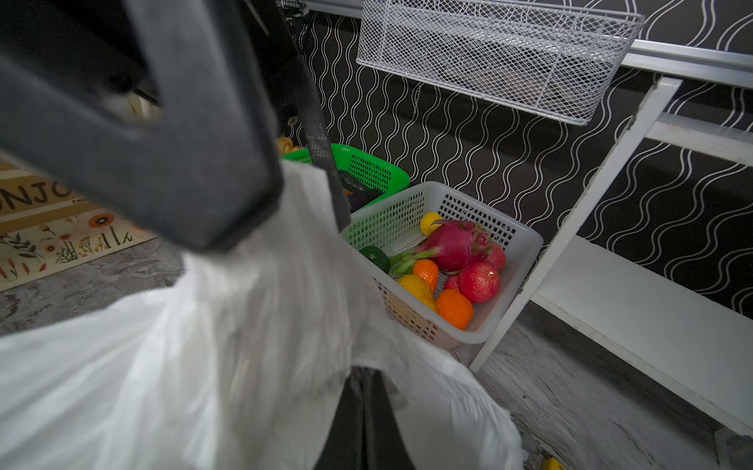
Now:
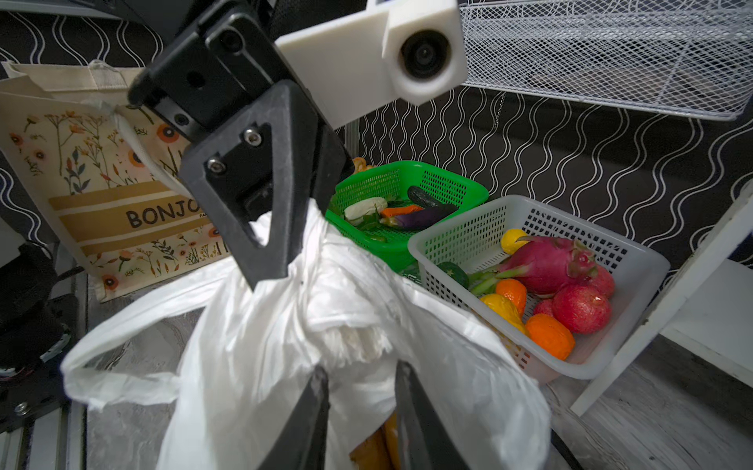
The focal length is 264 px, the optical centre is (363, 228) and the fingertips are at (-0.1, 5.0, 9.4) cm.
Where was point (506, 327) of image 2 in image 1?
[418, 306]
